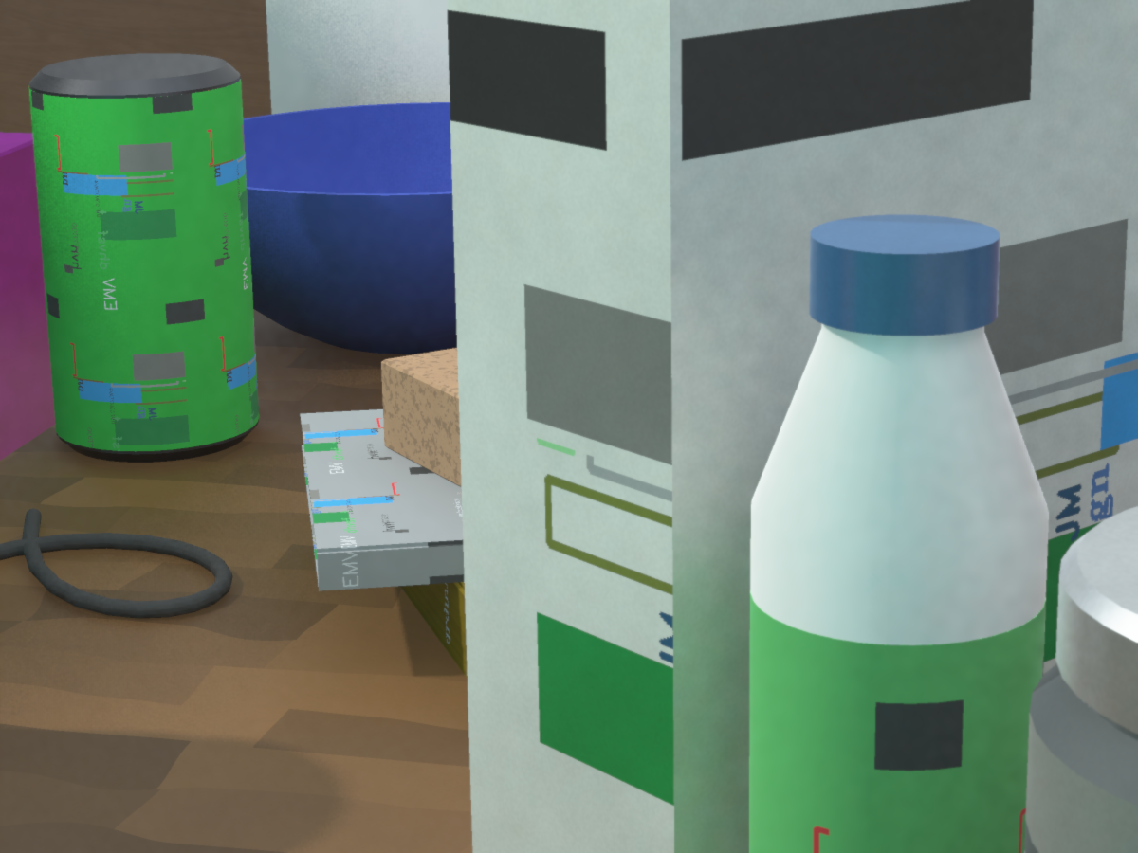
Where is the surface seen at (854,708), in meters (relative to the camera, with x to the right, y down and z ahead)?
(0.045, 0.045, 0.398)

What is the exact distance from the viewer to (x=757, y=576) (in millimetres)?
410

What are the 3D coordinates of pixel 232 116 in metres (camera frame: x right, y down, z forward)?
(-0.105, -0.097, 0.785)

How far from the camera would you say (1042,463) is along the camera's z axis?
1.624 feet

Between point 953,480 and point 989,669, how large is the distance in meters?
0.032

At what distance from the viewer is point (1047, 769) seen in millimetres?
300

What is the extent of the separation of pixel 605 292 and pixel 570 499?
0.042 m

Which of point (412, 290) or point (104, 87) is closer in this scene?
point (104, 87)

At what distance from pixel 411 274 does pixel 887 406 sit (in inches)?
19.20

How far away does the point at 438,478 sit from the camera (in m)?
0.666

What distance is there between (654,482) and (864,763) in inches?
2.52

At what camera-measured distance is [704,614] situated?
44.2 cm

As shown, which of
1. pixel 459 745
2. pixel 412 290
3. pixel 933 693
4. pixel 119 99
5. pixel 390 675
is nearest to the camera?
pixel 933 693

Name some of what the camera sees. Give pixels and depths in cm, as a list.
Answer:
- bottle (896, 561): 38.9 cm

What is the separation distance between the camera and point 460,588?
618mm

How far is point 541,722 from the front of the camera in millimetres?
473

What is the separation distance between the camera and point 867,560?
39.0 cm

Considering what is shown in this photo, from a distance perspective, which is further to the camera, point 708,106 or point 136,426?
point 136,426
